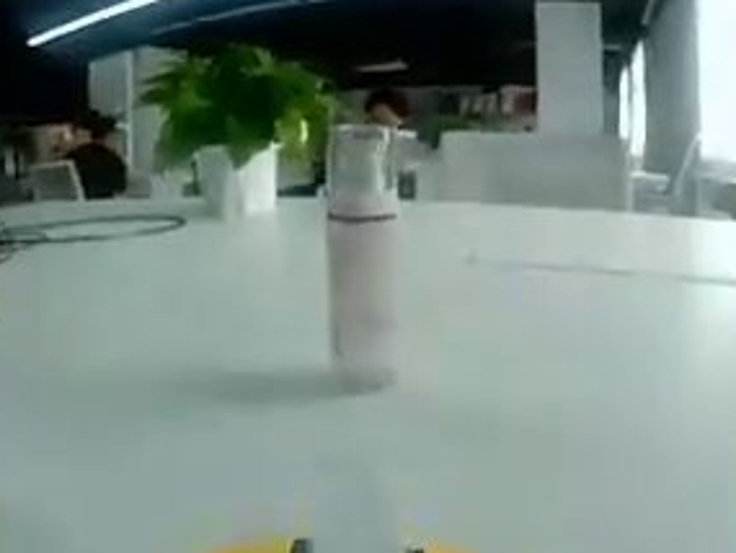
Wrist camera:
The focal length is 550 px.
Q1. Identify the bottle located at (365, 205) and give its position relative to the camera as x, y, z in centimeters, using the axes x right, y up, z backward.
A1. [-0.6, 3.6, -23.9]

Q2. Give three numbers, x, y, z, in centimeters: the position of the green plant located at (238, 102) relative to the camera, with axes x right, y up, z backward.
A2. [-23.3, 30.8, -85.4]

